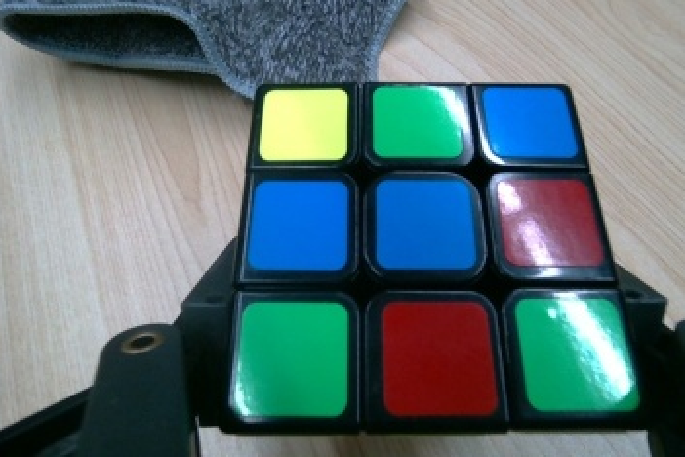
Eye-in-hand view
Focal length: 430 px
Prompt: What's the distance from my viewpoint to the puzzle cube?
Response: 0.070 metres

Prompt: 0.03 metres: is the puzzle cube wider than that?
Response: yes

